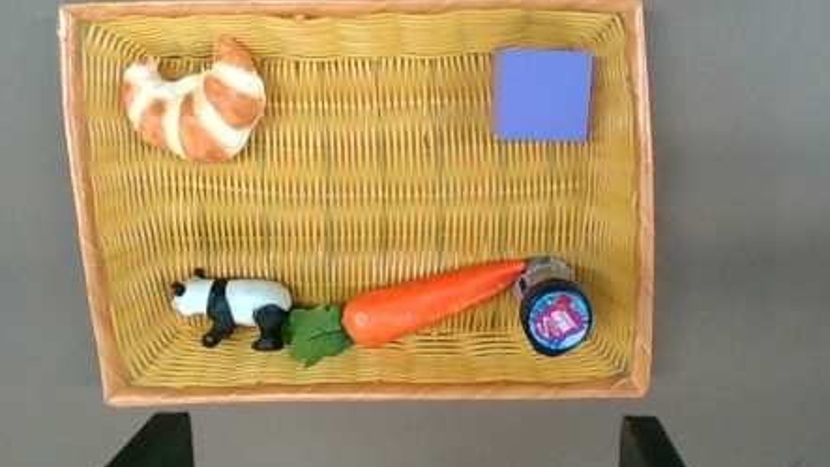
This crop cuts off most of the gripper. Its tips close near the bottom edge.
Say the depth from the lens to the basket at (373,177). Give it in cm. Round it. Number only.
56
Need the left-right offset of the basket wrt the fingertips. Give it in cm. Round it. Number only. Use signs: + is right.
-5
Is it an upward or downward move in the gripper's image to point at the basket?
up
